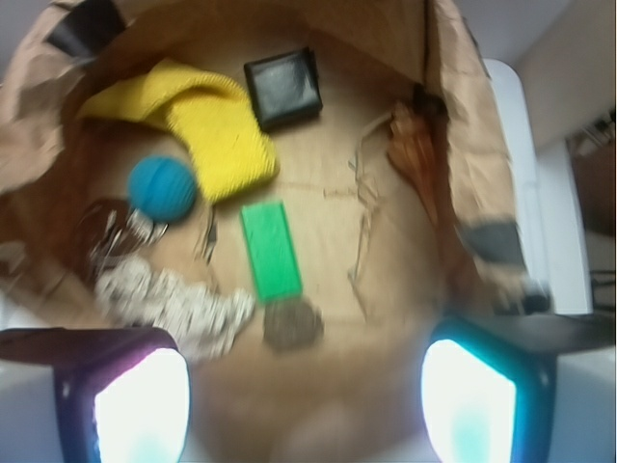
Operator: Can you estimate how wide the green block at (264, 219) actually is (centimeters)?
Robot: 2.8 cm.
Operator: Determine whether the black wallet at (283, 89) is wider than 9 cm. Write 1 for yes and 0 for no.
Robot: 0
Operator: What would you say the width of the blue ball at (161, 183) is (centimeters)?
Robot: 4.0 cm.
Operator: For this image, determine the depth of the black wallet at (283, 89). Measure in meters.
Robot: 0.209 m.
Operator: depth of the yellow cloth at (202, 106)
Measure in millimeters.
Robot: 206 mm.
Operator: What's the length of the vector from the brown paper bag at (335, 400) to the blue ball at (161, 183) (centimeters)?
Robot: 16.9 cm.
